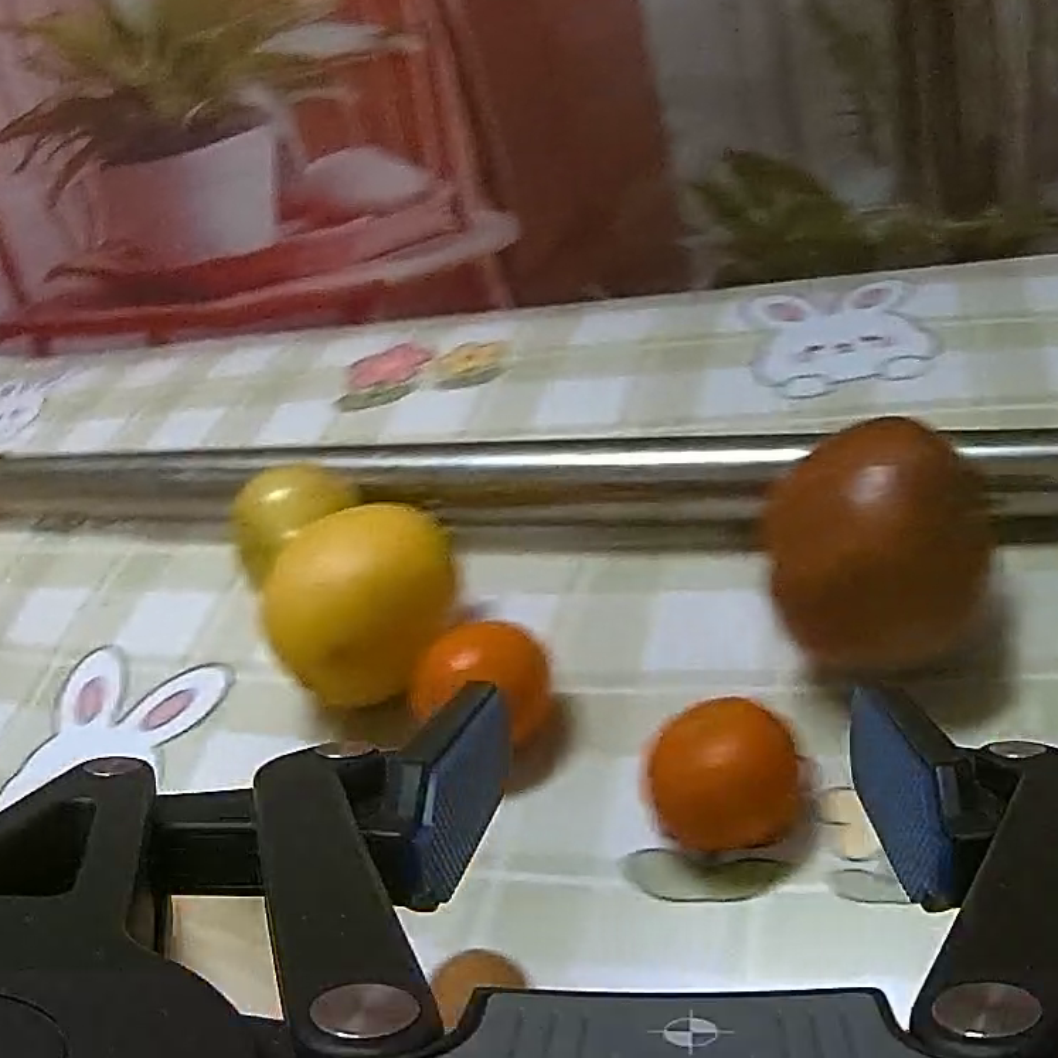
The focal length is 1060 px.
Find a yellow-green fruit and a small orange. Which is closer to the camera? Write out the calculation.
Yellow-green fruit: pixel (289, 506), depth ~ 31.6 cm
Small orange: pixel (724, 771), depth ~ 22.8 cm
Comparison: 22.8 < 31.6
Closer: small orange
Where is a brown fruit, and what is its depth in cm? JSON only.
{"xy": [877, 544], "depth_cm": 24.4}
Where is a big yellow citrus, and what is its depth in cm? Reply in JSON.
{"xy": [360, 605], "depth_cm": 27.4}
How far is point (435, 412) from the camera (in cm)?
42.8
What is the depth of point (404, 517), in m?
0.294
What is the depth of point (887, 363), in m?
0.396
